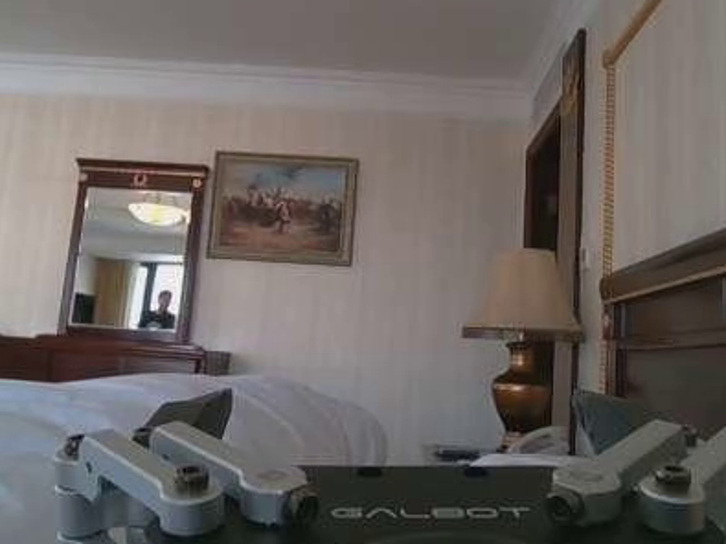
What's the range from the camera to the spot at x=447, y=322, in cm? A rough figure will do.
384 cm.
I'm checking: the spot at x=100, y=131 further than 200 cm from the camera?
Yep.
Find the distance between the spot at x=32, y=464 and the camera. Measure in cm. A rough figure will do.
95 cm.
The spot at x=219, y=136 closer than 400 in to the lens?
Yep.
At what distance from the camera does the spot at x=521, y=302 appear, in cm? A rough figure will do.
246 cm.
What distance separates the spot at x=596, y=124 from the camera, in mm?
2569 mm.
